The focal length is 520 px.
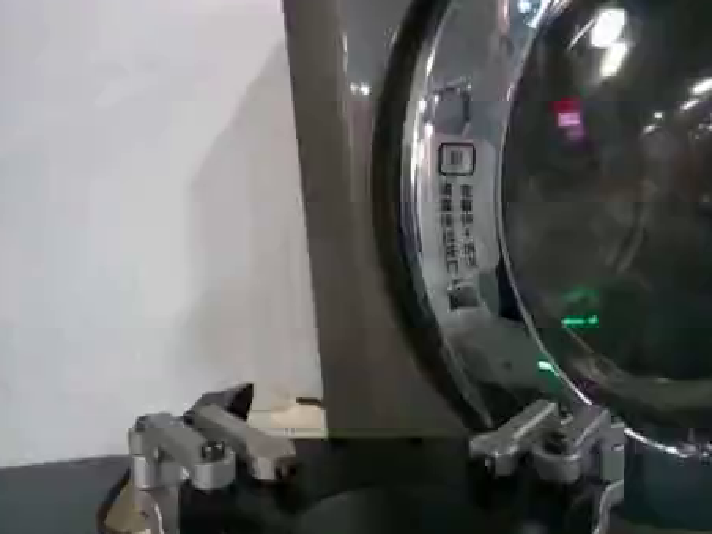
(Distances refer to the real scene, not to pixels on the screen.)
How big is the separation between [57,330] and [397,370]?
3.592 ft

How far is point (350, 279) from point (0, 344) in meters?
1.17

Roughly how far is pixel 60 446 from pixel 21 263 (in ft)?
1.52

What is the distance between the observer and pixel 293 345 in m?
1.27

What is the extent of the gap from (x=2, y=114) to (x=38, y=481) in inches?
34.34

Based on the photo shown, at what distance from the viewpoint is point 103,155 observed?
1.21 m

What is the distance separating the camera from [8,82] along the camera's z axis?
1.19m

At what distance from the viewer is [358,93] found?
0.43m

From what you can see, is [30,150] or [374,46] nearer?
[374,46]

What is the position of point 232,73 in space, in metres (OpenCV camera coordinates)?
(-0.291, -0.454, 1.216)

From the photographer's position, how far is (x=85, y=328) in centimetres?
124.7

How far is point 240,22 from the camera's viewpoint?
121.0 cm

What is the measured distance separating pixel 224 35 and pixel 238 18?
0.171 feet

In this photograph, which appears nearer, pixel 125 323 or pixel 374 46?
pixel 374 46

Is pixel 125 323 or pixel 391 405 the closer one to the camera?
pixel 391 405

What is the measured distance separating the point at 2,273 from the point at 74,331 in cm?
21.8

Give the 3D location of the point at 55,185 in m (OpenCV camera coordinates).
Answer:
(-0.710, -0.193, 1.212)

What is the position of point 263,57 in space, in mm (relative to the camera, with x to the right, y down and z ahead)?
(-217, -492, 1220)

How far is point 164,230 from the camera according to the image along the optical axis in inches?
48.58

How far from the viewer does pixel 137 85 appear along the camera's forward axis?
1204 millimetres

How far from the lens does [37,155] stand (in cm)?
120.4
